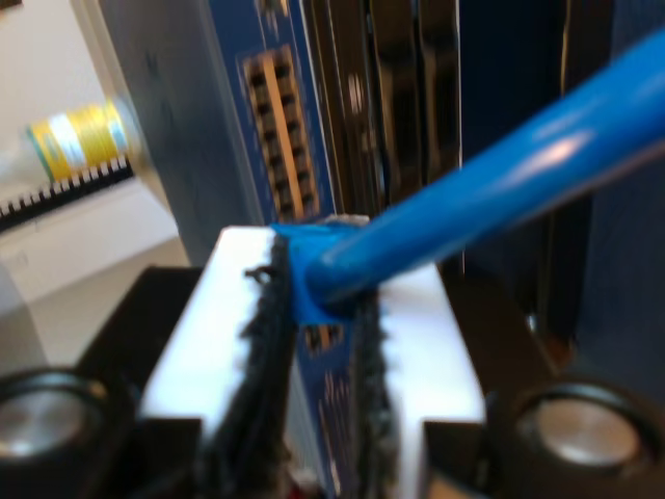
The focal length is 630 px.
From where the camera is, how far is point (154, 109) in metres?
0.450

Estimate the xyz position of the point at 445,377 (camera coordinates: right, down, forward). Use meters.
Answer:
(0.012, 0.015, 0.071)

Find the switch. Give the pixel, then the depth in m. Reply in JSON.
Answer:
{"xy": [280, 136], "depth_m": 0.322}

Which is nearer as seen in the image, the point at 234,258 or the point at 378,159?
the point at 234,258

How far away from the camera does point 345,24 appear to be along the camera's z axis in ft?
0.999

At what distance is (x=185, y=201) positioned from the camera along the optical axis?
0.490 meters

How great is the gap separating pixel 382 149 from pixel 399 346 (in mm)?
286

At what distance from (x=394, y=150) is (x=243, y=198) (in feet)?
0.292

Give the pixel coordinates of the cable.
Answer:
[489, 188]

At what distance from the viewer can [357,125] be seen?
13.36 inches

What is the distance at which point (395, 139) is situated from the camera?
35.4cm

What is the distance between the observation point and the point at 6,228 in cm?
103.6

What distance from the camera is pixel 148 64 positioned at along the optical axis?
1.339ft

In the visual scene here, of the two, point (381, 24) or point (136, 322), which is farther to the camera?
point (381, 24)

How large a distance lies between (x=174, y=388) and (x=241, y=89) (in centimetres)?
24.7

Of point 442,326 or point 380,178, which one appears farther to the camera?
point 380,178

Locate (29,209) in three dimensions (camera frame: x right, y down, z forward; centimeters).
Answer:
(-50.9, -6.2, 104.6)

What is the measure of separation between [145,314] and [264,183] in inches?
9.87

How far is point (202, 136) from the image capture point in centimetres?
36.7
